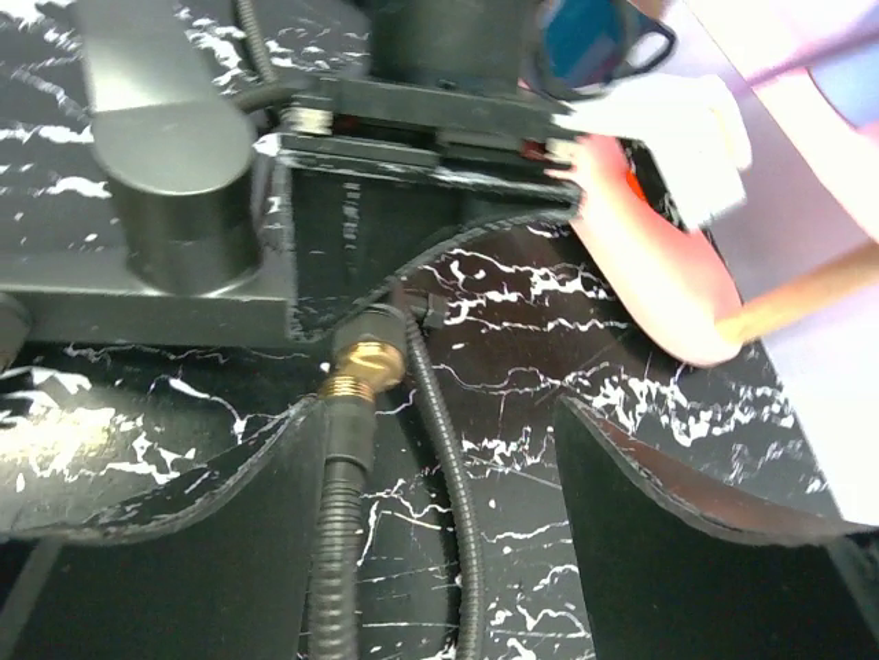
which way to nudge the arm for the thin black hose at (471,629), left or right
Right, I think.
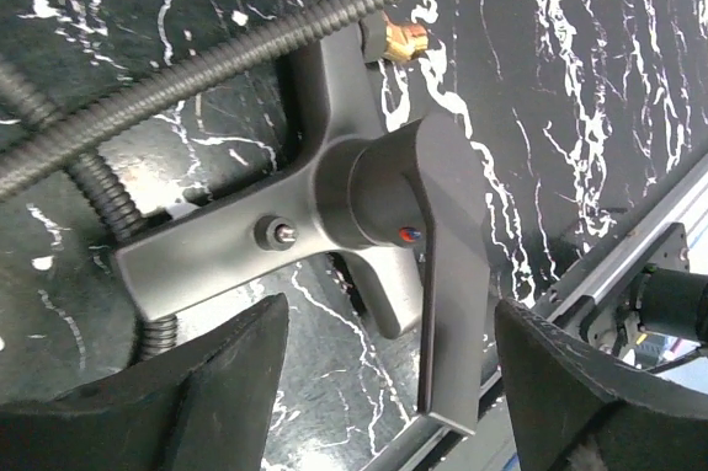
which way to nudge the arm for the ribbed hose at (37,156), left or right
Left, I think.
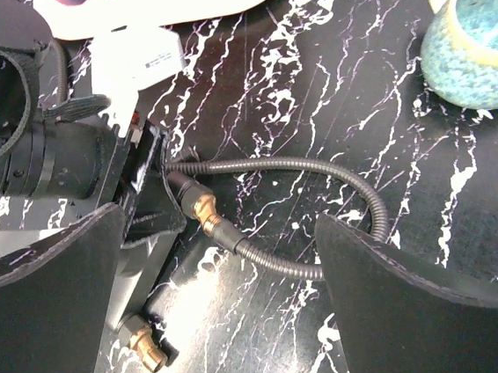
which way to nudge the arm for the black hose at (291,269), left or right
Right, I think.
